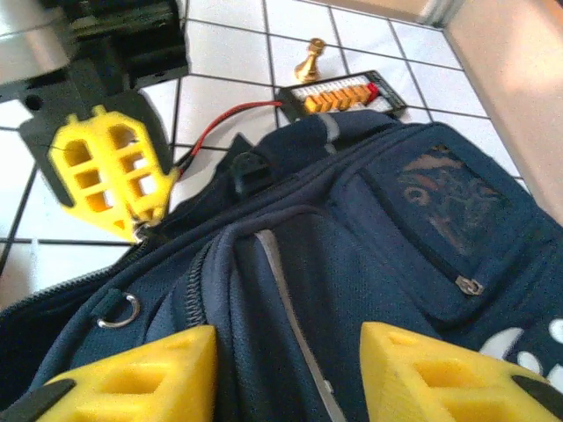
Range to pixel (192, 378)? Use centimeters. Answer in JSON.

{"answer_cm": 6.6}

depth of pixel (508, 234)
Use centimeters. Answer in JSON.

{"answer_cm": 25.6}

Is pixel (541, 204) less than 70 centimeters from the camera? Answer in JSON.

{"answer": true}

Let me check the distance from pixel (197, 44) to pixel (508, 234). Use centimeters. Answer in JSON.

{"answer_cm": 36.2}

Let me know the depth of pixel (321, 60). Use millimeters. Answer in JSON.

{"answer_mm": 434}

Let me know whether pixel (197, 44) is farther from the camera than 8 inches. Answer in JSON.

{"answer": true}

